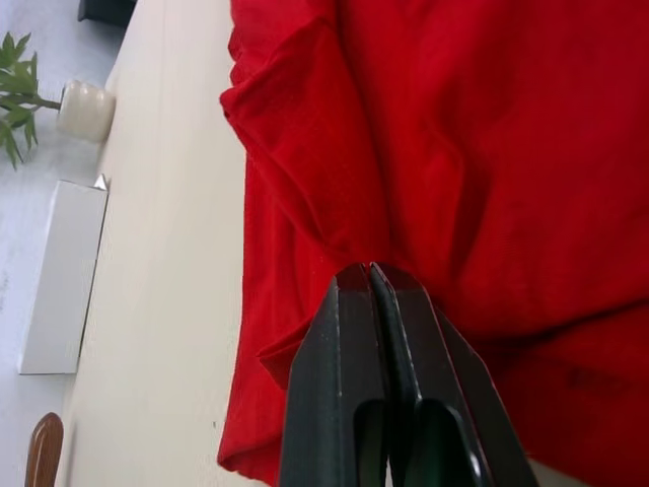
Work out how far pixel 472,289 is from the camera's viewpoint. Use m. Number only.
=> 0.08
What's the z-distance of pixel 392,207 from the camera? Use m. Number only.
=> 0.11
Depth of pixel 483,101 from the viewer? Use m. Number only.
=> 0.09
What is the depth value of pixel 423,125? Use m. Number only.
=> 0.10
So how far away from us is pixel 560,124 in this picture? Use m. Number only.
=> 0.08
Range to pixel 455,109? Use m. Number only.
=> 0.09
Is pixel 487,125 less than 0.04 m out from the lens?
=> no
